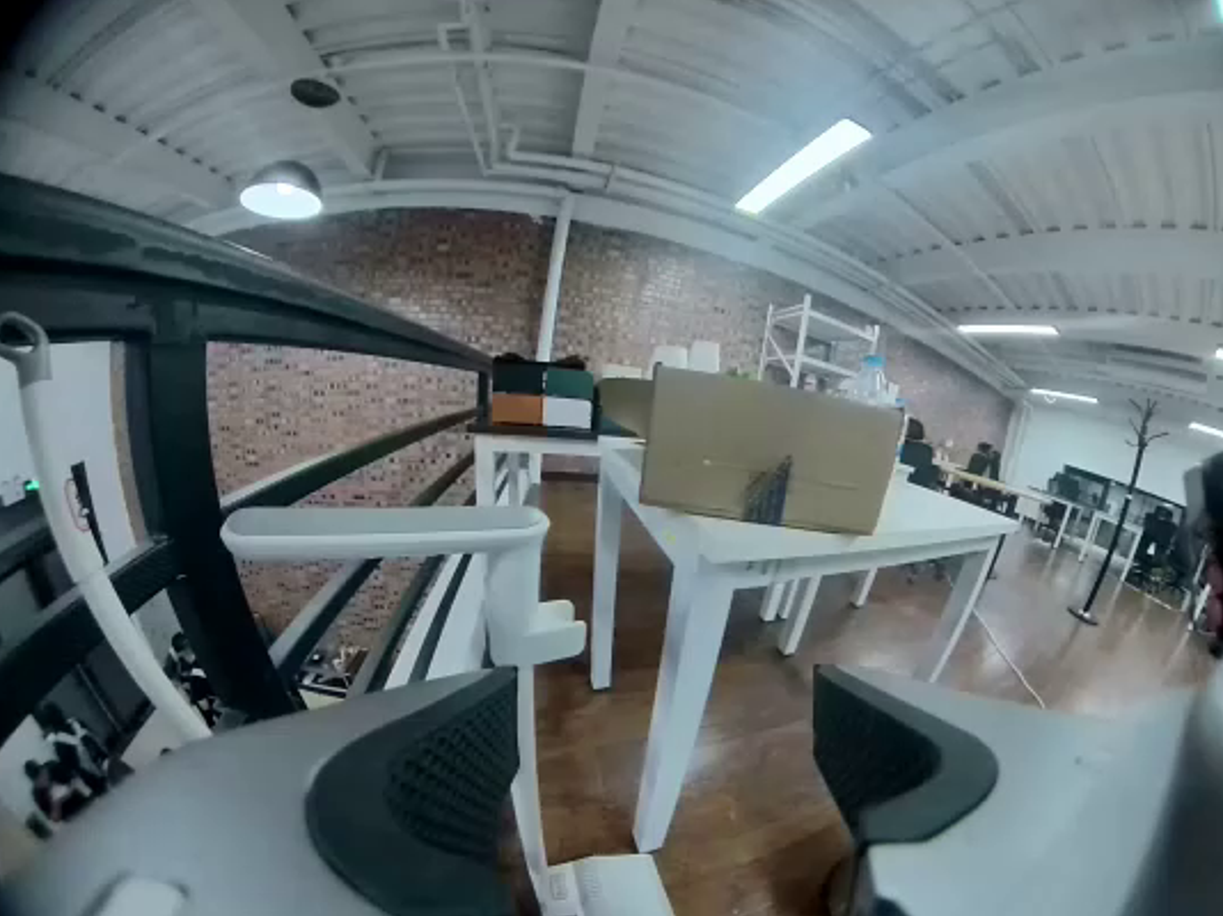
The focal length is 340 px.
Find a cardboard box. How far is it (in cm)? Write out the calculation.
Position in the image: (768, 454)
Opposite edges: (761, 522), (779, 386)
Apparent span = sqrt((779 - 761)**2 + (522 - 386)**2) = 137 px
Actual span ~ 12.8 cm
Depth = focal length * actual span / apparent span = 340 * 12.8 / 137 = 31.8 cm
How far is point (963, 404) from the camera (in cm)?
472.2
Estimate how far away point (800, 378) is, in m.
3.48
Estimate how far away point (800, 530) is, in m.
0.33
